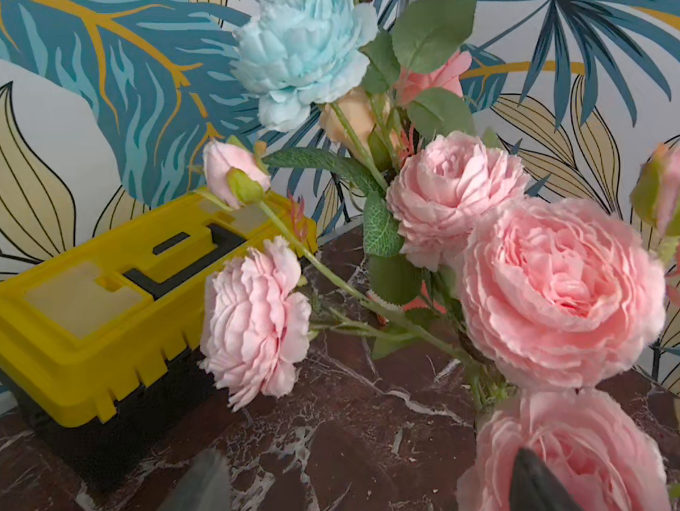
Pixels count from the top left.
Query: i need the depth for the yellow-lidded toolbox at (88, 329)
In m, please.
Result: Around 0.432 metres.
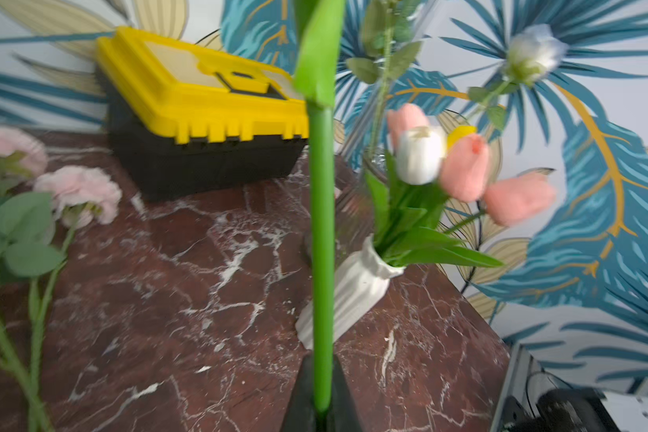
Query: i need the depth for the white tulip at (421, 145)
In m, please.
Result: Around 0.191 metres.
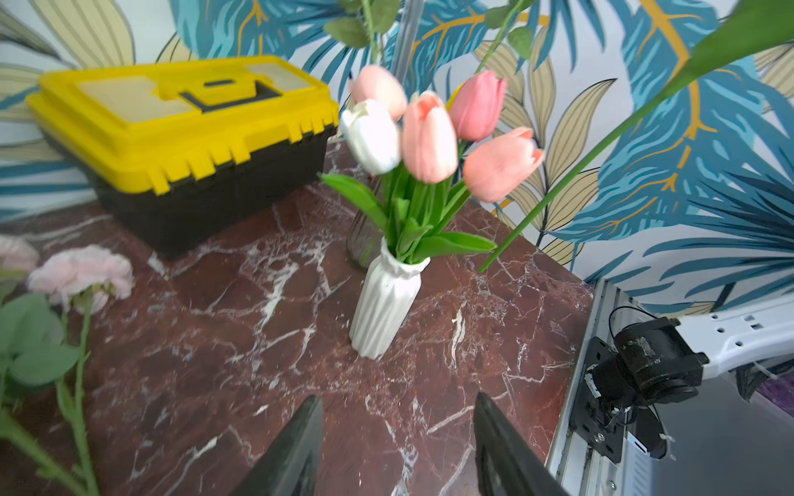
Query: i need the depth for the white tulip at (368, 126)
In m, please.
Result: Around 0.162 metres.
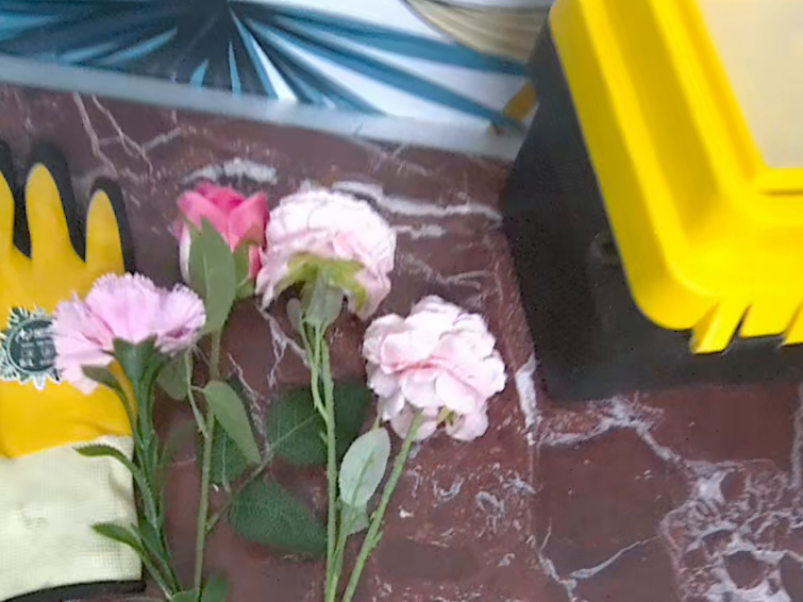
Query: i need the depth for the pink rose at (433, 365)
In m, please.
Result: Around 0.368 metres.
